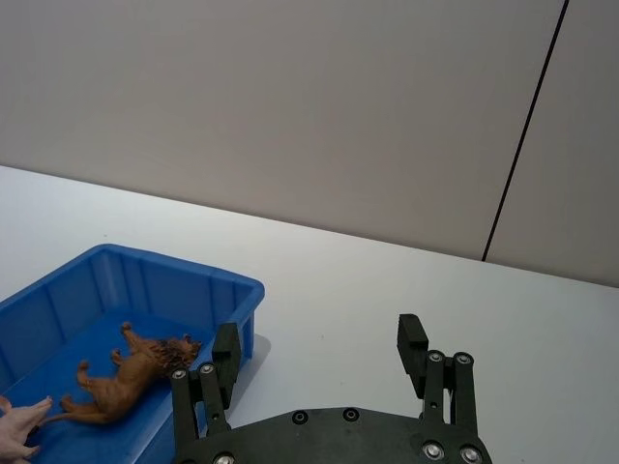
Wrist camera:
What's the depth to the surface at column 181, row 195?
(A) 101.2 centimetres
(B) 63.8 centimetres
(B) 63.8 centimetres
What's the depth to the surface at column 486, row 445?
(A) 28.8 centimetres
(B) 70.2 centimetres
(C) 44.9 centimetres
(A) 28.8 centimetres
What's the depth to the surface at column 515, row 61?
(A) 41.6 centimetres
(B) 19.0 centimetres
(C) 91.0 centimetres
(D) 198.9 centimetres
(A) 41.6 centimetres
What's the depth to the surface at column 568, row 202?
(A) 4.5 centimetres
(B) 9.8 centimetres
(C) 46.0 centimetres
(D) 21.2 centimetres
(C) 46.0 centimetres
What's the depth to the surface at column 67, row 323?
(A) 33.8 centimetres
(B) 69.1 centimetres
(A) 33.8 centimetres
What's the depth to the surface at column 599, row 220?
(A) 20.7 centimetres
(B) 30.7 centimetres
(C) 45.7 centimetres
(D) 13.9 centimetres
(C) 45.7 centimetres
is the surface at column 309, row 309 further away than 20 centimetres from cam
(A) No
(B) Yes
(B) Yes
how far is it the surface at column 181, row 195 to the surface at column 67, row 323
(A) 33.2 centimetres
(B) 22.2 centimetres
(A) 33.2 centimetres
